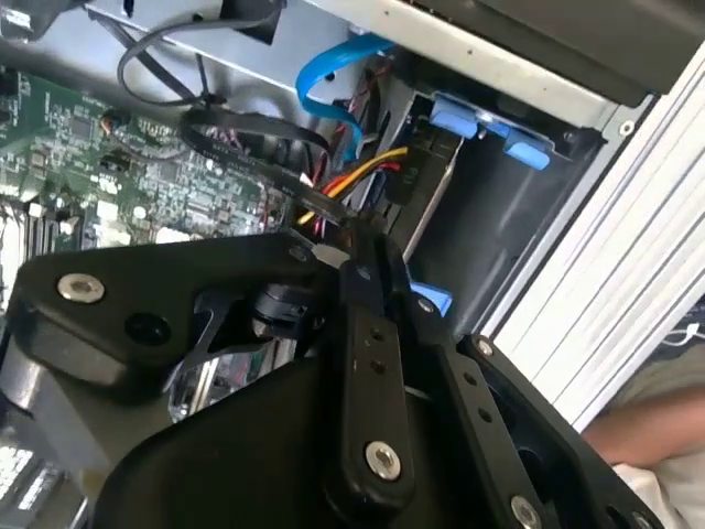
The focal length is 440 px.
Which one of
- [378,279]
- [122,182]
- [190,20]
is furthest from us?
[122,182]

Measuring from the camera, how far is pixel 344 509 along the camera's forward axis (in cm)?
6.0

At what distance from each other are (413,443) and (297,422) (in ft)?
0.07

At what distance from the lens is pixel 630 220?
360 mm

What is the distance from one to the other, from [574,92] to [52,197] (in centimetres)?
32.5

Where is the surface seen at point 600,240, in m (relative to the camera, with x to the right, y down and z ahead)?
(0.212, -0.020, 0.368)

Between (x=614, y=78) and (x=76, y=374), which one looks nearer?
(x=76, y=374)

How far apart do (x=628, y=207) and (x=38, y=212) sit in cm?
44.2

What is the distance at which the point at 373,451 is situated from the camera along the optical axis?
0.209ft

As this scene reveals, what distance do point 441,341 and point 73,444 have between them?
7.6 cm

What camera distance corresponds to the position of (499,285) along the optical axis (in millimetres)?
191

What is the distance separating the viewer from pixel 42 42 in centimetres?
26.9

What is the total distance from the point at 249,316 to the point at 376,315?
3.0 cm

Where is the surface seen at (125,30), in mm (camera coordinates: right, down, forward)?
(-137, -141, 260)

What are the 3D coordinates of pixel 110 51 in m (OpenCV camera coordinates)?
(-0.152, -0.134, 0.273)

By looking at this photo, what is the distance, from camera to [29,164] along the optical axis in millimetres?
293

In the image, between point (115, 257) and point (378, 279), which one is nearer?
point (115, 257)

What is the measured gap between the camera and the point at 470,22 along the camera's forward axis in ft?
0.43

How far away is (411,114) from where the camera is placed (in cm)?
15.9

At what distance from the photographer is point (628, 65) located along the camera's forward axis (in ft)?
0.45

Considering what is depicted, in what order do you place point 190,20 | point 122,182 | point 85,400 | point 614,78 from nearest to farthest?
point 85,400, point 614,78, point 190,20, point 122,182

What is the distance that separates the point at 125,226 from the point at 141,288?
0.27 m

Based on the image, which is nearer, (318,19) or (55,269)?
(55,269)
